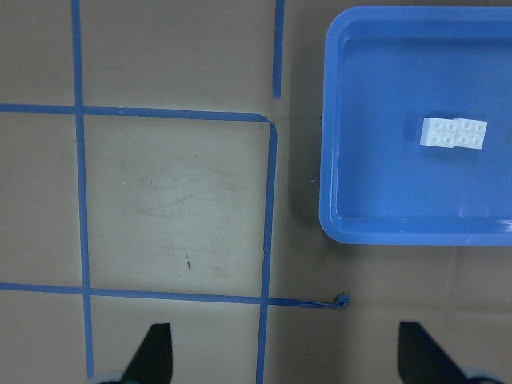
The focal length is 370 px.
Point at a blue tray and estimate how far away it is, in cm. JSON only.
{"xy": [404, 64], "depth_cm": 43.4}
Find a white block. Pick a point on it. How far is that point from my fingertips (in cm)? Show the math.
Where the fingertips would meet: pixel (286, 326), depth ≈ 16.0 cm
White block: pixel (440, 131), depth ≈ 42.7 cm
Forward = object depth - fingertip depth = 42.7 - 16.0 = 26.7 cm
Right of the fingertips ≈ 19.8 cm
Down from the fingertips ≈ -12.9 cm
Total distance = √(forward² + right² + down²) = √(26.7² + 19.8² + (-12.9)²) = 35.7 cm
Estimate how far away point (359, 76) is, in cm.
43.8
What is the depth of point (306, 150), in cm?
45.9
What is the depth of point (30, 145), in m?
0.469
